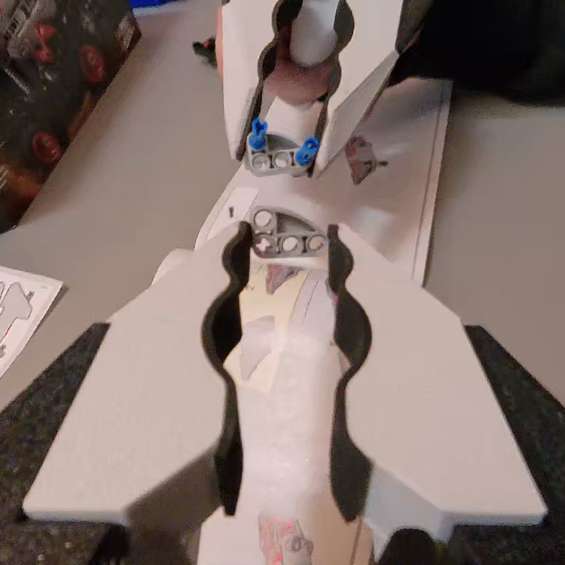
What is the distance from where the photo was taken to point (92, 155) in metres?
0.36

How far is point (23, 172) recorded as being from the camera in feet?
1.07

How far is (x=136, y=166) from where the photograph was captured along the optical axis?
34.6 cm

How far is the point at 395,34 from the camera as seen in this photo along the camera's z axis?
20.1 centimetres

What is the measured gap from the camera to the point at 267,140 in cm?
18.0
